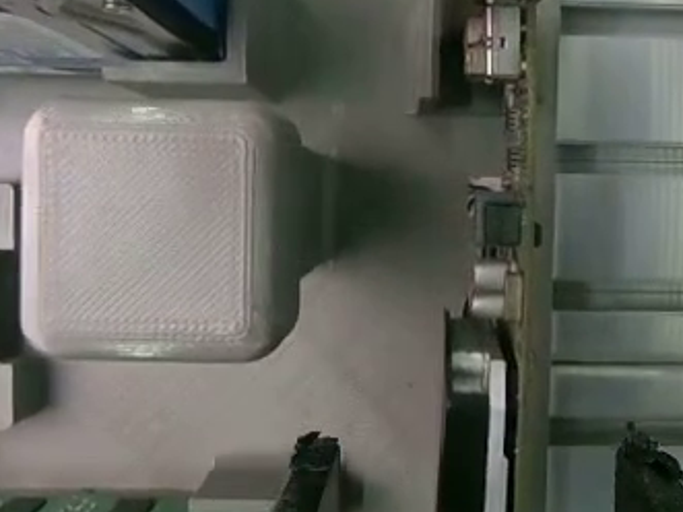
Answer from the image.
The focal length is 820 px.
Distance of pixel (108,471) from the lens, in millimetres? Roughly is fine.
Answer:
241 mm
whats closer to the camera pixel (508,207) or pixel (81,71)
Answer:
Pixel (508,207)
If I'm looking through this camera, how far away is pixel (149,110), in millimetres? Roughly is fine.
Answer:
90 mm
Estimate depth: pixel (391,465). [millimetres] Roughly is fine.
Answer:
236 mm
Give me the range from the camera to pixel (172,473). [millimetres] Roughly is fine.
Answer:
240 mm
Pixel (81,71) from pixel (508,207), distance, in millimetres? Roughly is fine.
Answer:
124 mm
Is pixel (11,230) less than 550 mm away from where the picture was taken? True or false?
Answer:
True
